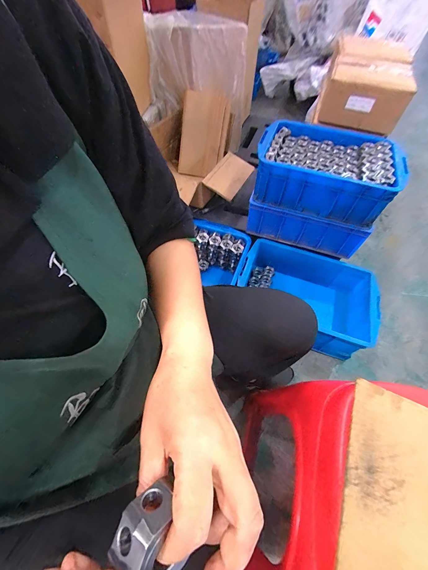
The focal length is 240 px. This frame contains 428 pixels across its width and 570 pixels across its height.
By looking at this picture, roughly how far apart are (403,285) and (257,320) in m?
0.96

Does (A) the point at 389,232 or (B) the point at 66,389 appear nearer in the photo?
(B) the point at 66,389

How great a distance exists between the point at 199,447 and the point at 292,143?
0.99 metres

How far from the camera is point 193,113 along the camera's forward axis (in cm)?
102.6

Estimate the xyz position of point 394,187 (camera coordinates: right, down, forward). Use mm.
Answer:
(491, -265, 650)

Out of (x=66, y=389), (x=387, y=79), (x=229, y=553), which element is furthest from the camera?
(x=387, y=79)

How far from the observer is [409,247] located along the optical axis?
3.822ft

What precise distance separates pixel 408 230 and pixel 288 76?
1885 mm

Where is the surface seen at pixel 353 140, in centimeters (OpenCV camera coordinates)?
(49.7, -51.3, 85.2)

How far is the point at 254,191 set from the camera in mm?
813

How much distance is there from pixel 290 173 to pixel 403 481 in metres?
0.71

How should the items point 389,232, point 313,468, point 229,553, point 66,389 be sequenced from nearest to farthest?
point 229,553 < point 66,389 < point 313,468 < point 389,232

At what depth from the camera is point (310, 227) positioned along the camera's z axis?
835 millimetres

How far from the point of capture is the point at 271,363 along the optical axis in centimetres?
44.5

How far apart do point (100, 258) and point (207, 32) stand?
121.2cm

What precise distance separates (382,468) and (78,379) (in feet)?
1.06

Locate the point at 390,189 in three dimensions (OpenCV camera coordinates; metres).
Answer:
(0.484, -0.263, 0.656)

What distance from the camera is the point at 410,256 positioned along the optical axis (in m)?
1.14

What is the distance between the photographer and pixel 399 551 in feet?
0.74

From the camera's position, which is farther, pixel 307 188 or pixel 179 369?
pixel 307 188

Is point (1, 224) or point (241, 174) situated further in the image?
point (241, 174)

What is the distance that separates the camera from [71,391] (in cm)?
19.3

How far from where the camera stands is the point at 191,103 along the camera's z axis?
1.01 m
